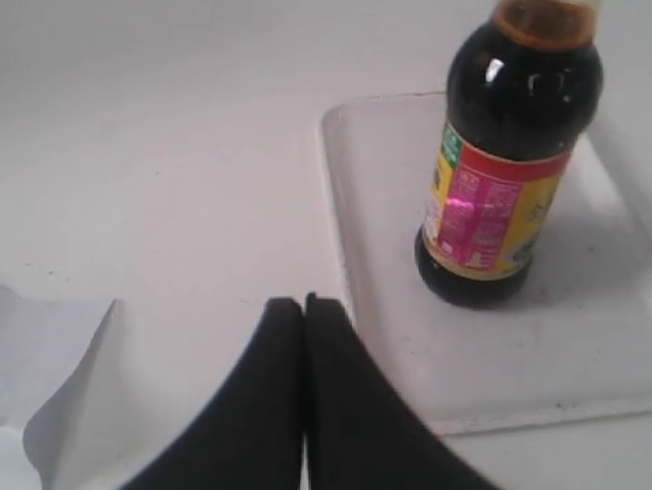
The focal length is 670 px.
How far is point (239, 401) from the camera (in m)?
0.082
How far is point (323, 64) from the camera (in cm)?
56.0
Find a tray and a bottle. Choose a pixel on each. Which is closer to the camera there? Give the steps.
Tray: at (599, 337), depth ~ 38.0 cm
Bottle: at (525, 75), depth ~ 27.5 cm
Compare the depths: 27.5 < 38.0
Answer: bottle
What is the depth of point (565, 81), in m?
0.273
